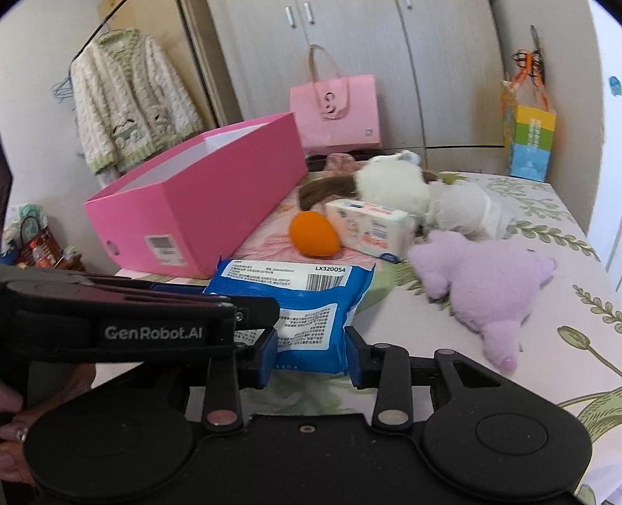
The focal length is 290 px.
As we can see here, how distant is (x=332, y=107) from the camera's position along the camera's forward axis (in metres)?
0.864

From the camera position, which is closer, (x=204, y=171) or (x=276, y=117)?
(x=204, y=171)

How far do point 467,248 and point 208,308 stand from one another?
0.556 feet

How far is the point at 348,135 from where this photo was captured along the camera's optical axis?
34.21 inches

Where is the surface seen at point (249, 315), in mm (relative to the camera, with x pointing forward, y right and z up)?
(122, -24, -20)

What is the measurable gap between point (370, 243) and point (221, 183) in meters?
0.162

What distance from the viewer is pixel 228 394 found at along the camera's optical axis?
6.6 cm

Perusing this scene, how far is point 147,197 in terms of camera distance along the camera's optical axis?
231 millimetres

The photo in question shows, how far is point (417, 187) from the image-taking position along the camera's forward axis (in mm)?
236

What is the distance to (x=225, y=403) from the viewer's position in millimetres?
63

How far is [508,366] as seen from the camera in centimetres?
12.9

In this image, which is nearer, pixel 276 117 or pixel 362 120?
pixel 276 117

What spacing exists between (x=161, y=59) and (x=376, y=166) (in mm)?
1285

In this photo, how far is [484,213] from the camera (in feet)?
0.633

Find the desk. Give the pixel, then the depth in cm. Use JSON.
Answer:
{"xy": [551, 330], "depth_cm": 14.1}

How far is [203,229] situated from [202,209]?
19mm

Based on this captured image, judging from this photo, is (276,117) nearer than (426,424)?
No

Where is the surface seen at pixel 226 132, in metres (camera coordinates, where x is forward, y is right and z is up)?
(0.474, -0.146, 0.250)
